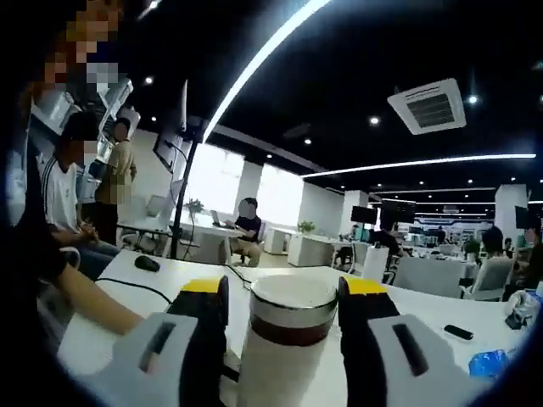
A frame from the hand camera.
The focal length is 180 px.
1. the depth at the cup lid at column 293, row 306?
8.1 centimeters
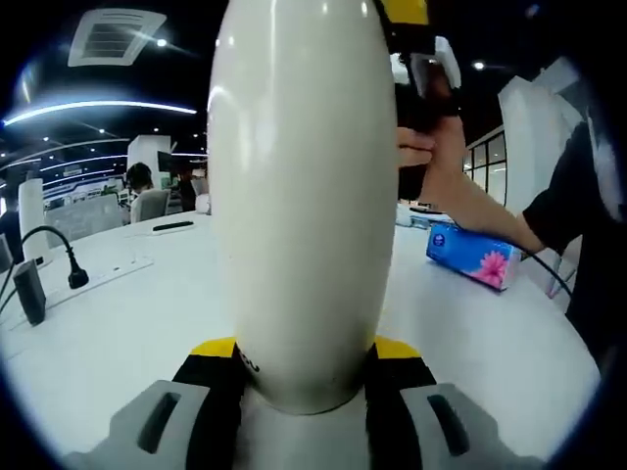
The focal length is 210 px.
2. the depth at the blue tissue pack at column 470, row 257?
20.1 centimeters
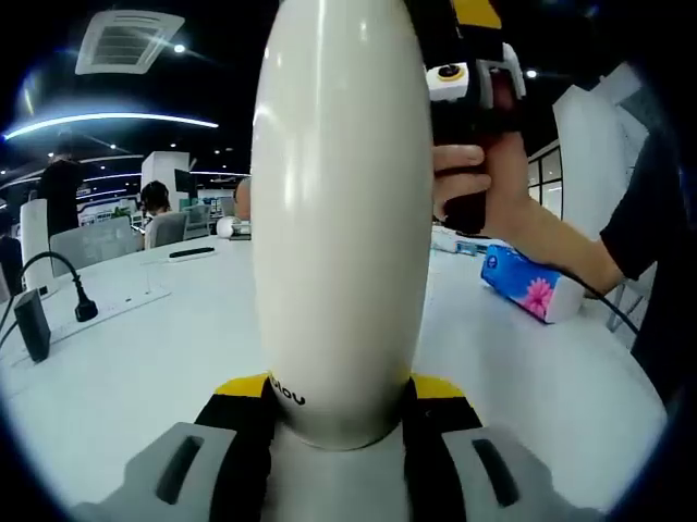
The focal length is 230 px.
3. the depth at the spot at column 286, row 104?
4.9 centimeters
